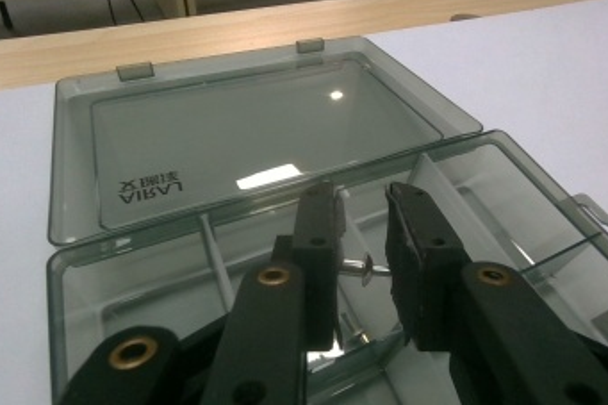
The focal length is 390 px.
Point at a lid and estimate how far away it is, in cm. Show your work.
Position in the image: (180, 132)
Opposite edges: (53, 165), (406, 69)
Size in pixels = √((406 − 53)² + (165 − 69)²) = 366 px
True size ≈ 20.8 cm
Depth = focal length × true size ÷ size in pixels = 390 × 20.8 ÷ 366 = 22.2 cm
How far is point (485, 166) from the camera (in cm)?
20.0
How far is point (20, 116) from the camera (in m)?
0.208
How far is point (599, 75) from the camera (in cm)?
31.2
